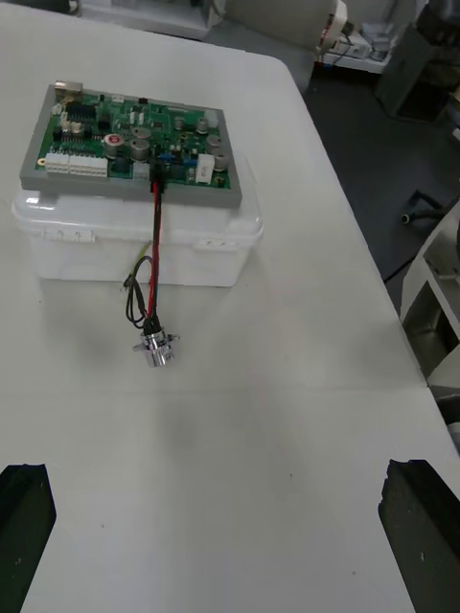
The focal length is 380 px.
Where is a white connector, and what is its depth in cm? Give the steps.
Pixel: (52, 163)
Endpoints: (45, 162), (68, 162)
Span in the image = 68 - 45 = 23 px
Physical span: about 1.9 cm
Distance from the camera = focal length * physical span / span in the image = 380 * 1.9 / 23 = 31.4 cm
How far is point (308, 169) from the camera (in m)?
0.695
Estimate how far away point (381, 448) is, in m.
0.402
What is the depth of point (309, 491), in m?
0.360
